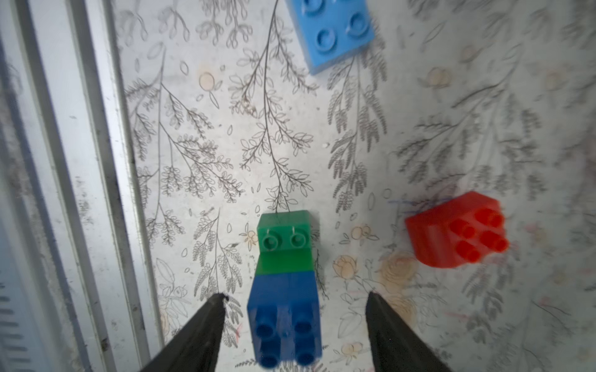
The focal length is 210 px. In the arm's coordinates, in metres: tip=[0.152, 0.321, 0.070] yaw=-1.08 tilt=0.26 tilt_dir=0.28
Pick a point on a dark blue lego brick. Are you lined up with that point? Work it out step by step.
Dark blue lego brick: at (284, 318)
Spot straight below the gripper: (296, 304)
Error right in the image ≈ -0.005 m
Error up in the image ≈ 0.001 m
Image right, in the arm's axes = (cos(yaw), sin(yaw)) = (cos(-1.08), sin(-1.08)) = (0.471, -0.882)
Image up, in the arm's axes = (-sin(yaw), cos(yaw)) = (0.882, 0.471)
Move = error right × image right + error up × image up = -0.005 × (0.471, -0.882) + 0.001 × (0.882, 0.471) = (-0.001, 0.005) m
Goal = tip + move = (0.152, 0.321) + (-0.001, 0.005) = (0.151, 0.326) m
Distance to move = √((-0.001)² + 0.005²) = 0.005 m
Lined up (within 0.02 m)? 0.005 < 0.02, so yes
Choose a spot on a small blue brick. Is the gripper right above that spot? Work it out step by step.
Small blue brick: at (332, 24)
Spot straight below the gripper: (296, 304)
Error right in the image ≈ 0.017 m
Error up in the image ≈ 0.119 m
Image right, in the arm's axes = (cos(yaw), sin(yaw)) = (cos(-1.08), sin(-1.08)) = (0.471, -0.882)
Image up, in the arm's axes = (-sin(yaw), cos(yaw)) = (0.882, 0.471)
Move = error right × image right + error up × image up = 0.017 × (0.471, -0.882) + 0.119 × (0.882, 0.471) = (0.113, 0.041) m
Goal = tip + move = (0.152, 0.321) + (0.113, 0.041) = (0.265, 0.362) m
Distance to move = √(0.113² + 0.041²) = 0.120 m
Lined up (within 0.02 m)? 0.120 ≥ 0.02, so no
